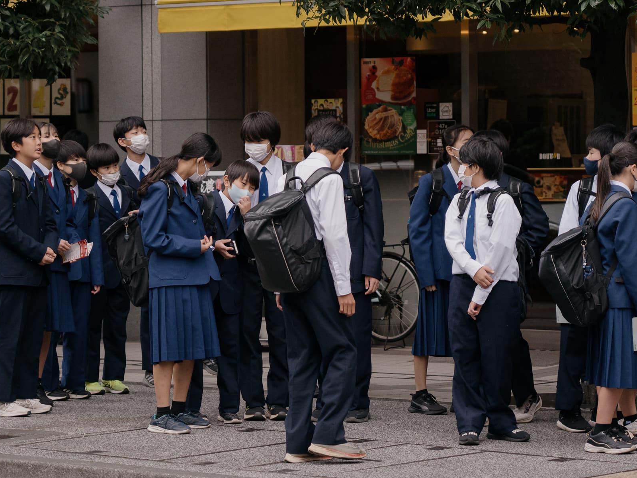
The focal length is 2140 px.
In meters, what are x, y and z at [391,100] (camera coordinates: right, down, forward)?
(0.79, -1.48, 22.97)

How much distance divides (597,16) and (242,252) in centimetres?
283

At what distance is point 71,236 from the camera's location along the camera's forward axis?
1639 cm

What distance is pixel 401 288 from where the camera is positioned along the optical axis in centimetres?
2264

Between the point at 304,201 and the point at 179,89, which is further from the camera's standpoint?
the point at 179,89

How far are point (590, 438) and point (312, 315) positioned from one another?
5.90 feet

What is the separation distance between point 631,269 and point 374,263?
2.33m

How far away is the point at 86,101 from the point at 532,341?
6340 mm

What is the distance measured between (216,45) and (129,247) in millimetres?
9695

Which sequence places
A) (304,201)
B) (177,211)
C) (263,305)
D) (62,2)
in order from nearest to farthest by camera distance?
(304,201) < (177,211) < (263,305) < (62,2)

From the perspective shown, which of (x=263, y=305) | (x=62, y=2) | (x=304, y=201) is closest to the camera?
(x=304, y=201)

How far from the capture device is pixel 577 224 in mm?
13681

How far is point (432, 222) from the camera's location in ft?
48.8

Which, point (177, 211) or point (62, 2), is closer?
point (177, 211)

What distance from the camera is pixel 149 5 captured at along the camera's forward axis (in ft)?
76.6

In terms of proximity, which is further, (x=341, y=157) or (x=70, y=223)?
(x=70, y=223)

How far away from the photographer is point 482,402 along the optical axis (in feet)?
41.1

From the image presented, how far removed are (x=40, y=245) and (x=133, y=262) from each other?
125 cm

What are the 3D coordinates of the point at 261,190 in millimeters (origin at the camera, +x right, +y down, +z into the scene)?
(-395, -335, 14778)

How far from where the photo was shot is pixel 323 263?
11.4m

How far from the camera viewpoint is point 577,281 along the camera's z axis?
11772 millimetres

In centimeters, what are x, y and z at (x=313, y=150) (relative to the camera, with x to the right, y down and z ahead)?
(-3, -51, 1232)

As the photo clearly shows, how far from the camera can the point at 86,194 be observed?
1676cm
